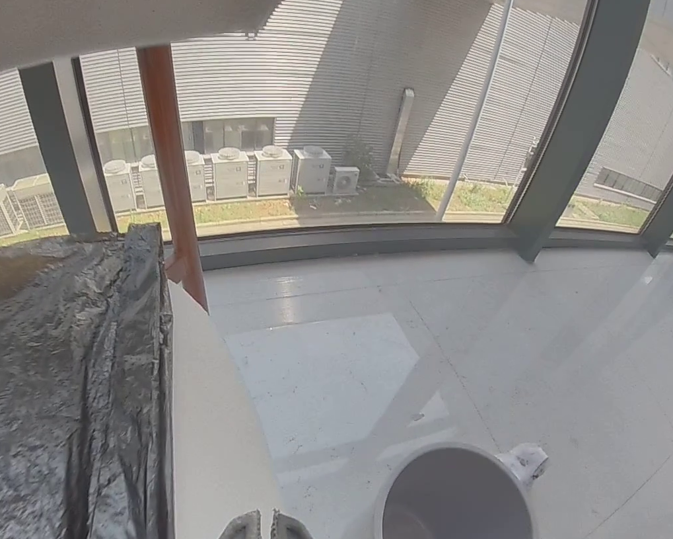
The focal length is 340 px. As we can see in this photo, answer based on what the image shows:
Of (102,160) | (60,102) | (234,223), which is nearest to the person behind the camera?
(60,102)

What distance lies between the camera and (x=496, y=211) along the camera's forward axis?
134.7 centimetres

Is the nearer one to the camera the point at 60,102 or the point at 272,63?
the point at 60,102

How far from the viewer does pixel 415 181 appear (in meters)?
1.115

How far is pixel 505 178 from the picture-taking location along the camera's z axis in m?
1.263

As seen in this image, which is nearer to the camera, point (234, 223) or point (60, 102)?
point (60, 102)

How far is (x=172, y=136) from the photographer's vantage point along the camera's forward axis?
10.72 inches

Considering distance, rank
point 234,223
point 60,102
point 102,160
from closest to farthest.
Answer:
point 60,102
point 102,160
point 234,223

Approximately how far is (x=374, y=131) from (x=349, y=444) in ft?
2.609

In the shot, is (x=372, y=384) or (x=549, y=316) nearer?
(x=372, y=384)

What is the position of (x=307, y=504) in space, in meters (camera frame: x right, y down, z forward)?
(-0.035, 0.407, 0.514)

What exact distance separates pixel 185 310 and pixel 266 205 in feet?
2.424

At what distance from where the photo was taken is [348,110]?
893mm

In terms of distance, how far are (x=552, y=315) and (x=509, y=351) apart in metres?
0.367

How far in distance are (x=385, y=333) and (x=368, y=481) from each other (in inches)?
16.11

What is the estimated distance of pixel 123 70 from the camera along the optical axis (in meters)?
0.610

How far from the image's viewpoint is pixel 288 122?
0.849 metres

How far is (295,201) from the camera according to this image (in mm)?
988

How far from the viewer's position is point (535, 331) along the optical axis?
110.2 centimetres

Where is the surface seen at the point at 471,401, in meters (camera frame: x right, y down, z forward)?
(0.344, 0.307, 0.799)

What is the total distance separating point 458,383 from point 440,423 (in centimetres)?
14.3

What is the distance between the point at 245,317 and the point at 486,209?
3.282 ft

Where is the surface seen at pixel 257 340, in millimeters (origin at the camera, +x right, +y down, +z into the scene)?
(-184, 167, 787)
